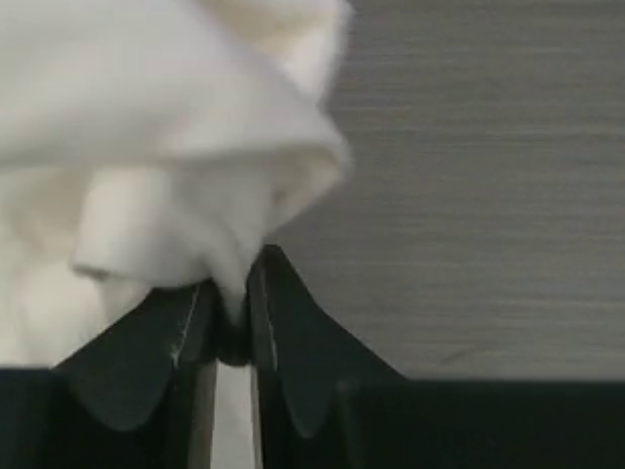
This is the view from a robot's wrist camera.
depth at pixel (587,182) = 49 centimetres
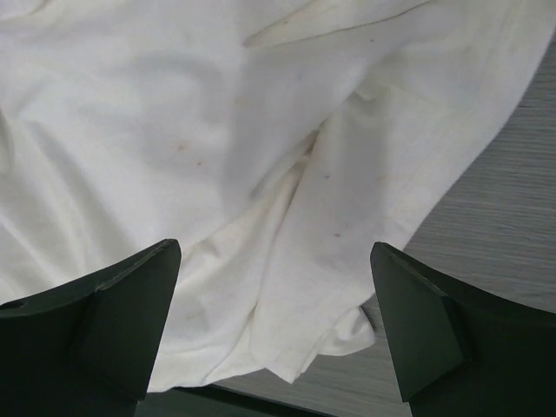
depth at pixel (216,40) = 20 centimetres
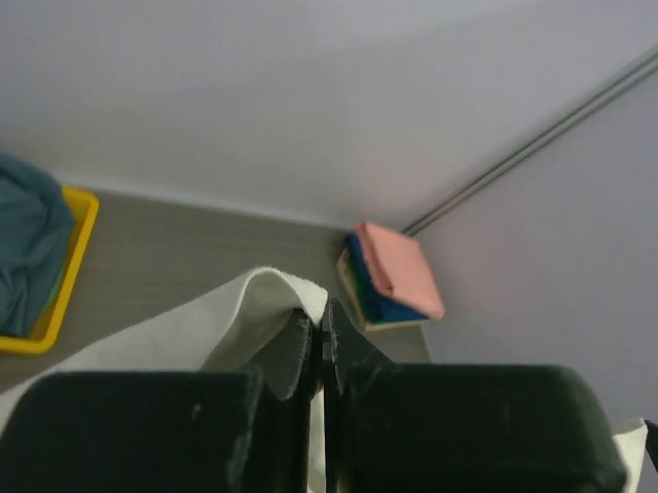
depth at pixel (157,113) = 62 centimetres
